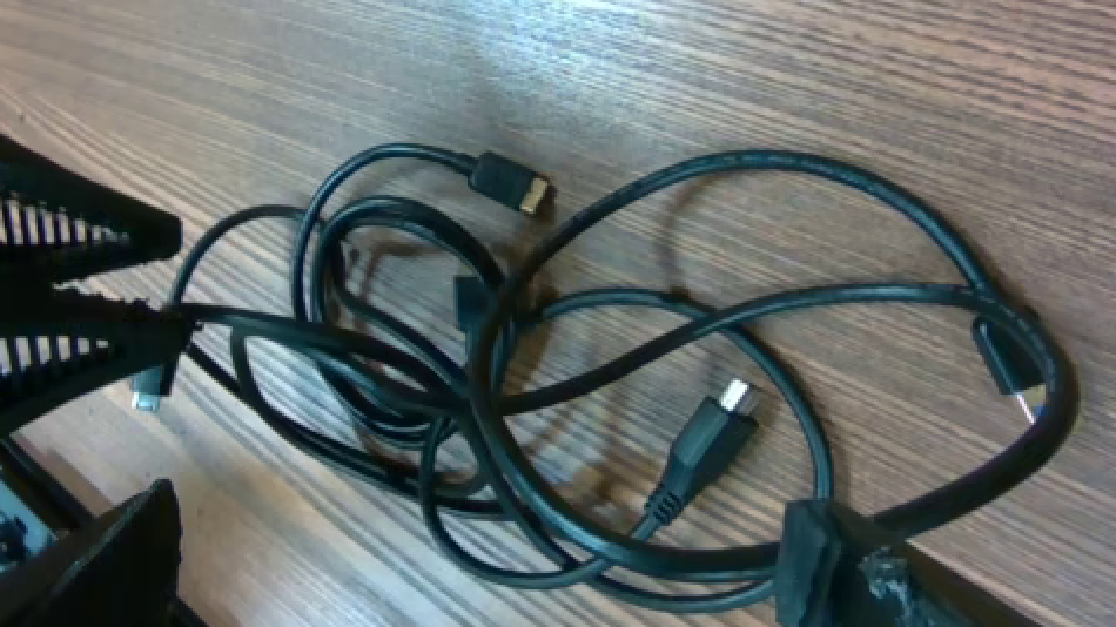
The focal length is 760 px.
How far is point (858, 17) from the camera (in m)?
0.209
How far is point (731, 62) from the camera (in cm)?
22.9
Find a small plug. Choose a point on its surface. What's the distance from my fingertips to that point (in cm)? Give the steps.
Where the fingertips would meet: at (488, 533), depth ≈ 9.5 cm
Small plug: at (501, 177), depth ≈ 26.5 cm
Forward = object depth - fingertip depth = 26.5 - 9.5 = 17.0 cm
Right of the fingertips ≈ 0.4 cm
Down from the fingertips ≈ -6.1 cm
Straight-line distance = √(forward² + right² + down²) = √(17.0² + 0.4² + (-6.1)²) = 18.1 cm
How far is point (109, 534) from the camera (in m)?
0.078
